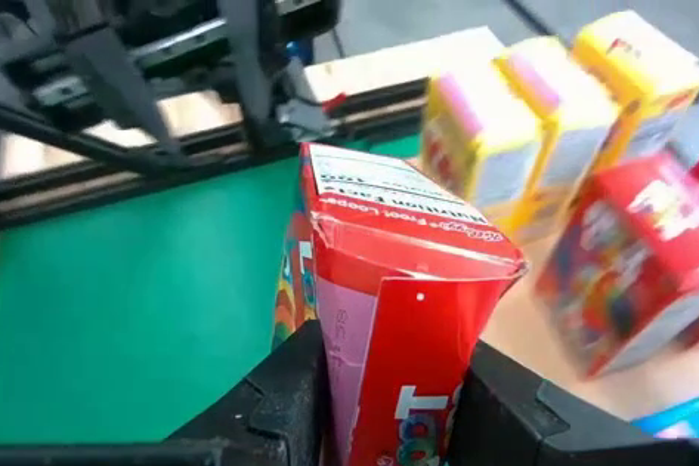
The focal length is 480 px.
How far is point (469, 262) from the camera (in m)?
0.079
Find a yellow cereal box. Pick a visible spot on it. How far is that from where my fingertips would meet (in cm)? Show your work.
Where the fingertips would meet: at (390, 345), depth ≈ 10.9 cm
Yellow cereal box: at (482, 125), depth ≈ 26.2 cm
Forward = object depth − fingertip depth = 26.2 − 10.9 = 15.3 cm
Right of the fingertips ≈ 6.5 cm
Down from the fingertips ≈ -9.3 cm
Distance = √(forward² + right² + down²) = √(15.3² + 6.5² + (-9.3)²) = 19.0 cm
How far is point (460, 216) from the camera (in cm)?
9.4
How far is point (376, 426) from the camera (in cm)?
8.0
